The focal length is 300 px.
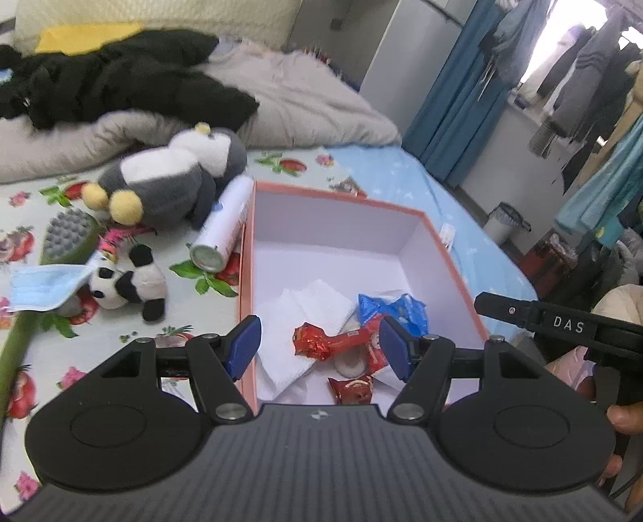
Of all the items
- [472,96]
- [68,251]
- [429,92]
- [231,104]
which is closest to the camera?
[68,251]

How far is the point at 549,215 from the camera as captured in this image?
1730 mm

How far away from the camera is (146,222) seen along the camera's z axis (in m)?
0.383

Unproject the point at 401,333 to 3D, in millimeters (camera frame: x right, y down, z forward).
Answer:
(32, 33, 115)

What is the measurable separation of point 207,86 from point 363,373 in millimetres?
611

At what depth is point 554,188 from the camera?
164.6 cm

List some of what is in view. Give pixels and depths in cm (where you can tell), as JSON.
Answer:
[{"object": "pink-rimmed box", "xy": [322, 193], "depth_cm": 46.7}, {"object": "blue packet", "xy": [396, 311]}, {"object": "blue face mask", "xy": [44, 285]}, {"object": "small panda plush", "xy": [125, 285], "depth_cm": 32.2}, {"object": "green massage brush", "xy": [68, 237], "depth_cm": 33.1}, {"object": "red foil packet", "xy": [322, 341], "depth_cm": 37.1}]

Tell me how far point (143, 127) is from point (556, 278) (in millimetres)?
1929

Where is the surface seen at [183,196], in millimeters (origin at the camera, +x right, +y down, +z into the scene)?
(-205, -84, 410)

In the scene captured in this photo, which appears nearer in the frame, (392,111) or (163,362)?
(163,362)

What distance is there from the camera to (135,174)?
385 mm

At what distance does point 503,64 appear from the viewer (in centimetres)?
102.9

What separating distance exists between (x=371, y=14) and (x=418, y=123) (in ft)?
3.456

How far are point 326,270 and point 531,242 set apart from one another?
6.905ft

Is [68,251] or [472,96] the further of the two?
[472,96]

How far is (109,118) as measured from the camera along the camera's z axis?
47.1 centimetres

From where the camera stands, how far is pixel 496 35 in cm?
97.9

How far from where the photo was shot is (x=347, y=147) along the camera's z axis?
0.889 meters
